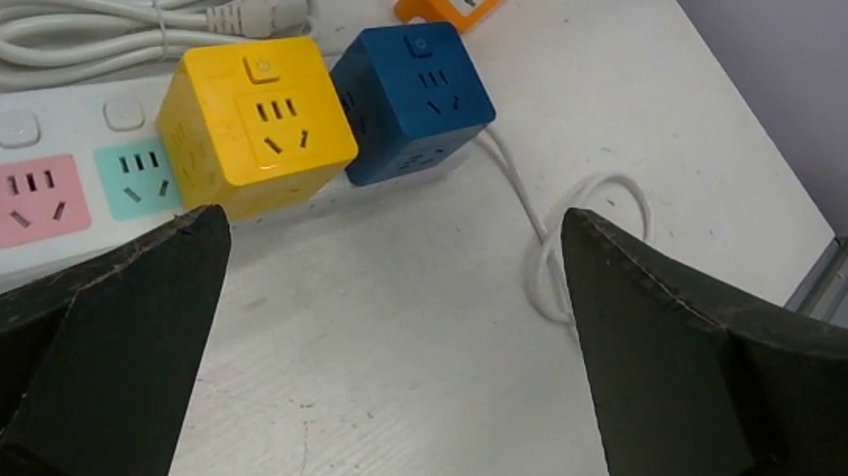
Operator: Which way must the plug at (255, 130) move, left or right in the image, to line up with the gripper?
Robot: right
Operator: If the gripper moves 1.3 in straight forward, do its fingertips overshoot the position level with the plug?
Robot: no
